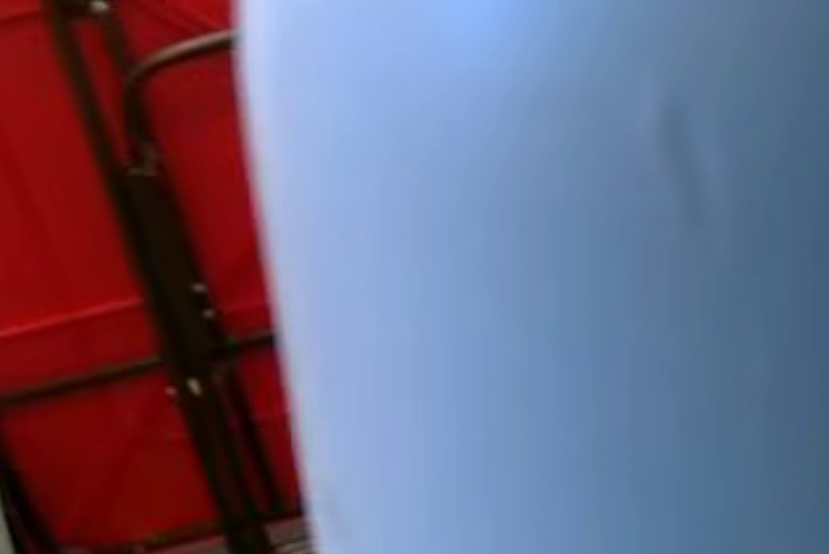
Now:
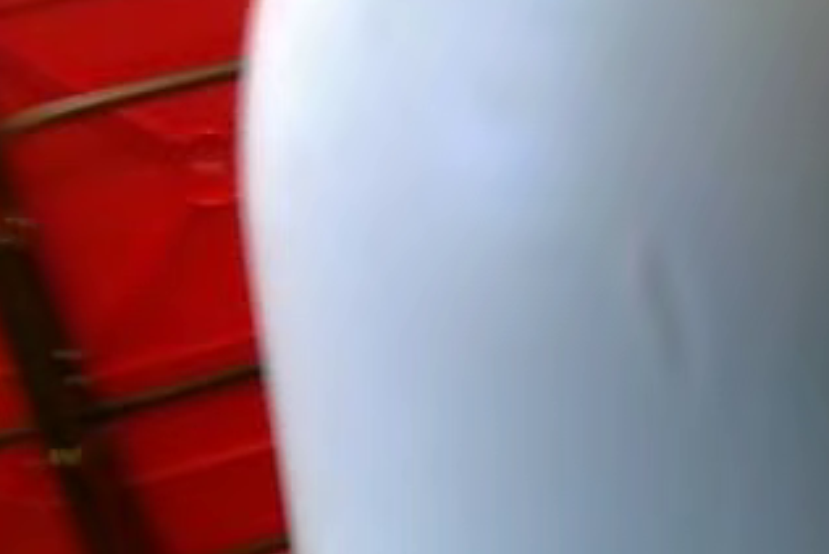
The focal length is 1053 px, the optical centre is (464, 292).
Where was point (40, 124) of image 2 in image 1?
[177, 60]
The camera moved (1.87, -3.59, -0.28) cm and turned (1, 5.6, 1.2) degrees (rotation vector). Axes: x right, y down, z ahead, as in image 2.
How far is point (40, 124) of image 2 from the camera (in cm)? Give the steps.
Match in image 1: (177, 60)
Lens distortion: small
With the camera's turn undone = (177, 60) rotated by (-1, -5.6, -1.2) degrees = (60, 79)
Disparity in y = 79 − 124 = -45 px
Pixels from centre = 79 − 292 = -213 px
Depth = (focal length × move down − pixels from centre × move ahead) / disparity = (1053 × (-3.59) − (-213) × (-0.28)) / (-45) = (-3780.27 − 59.64) / (-45) = -3839.91 / (-45) = 85.3 cm
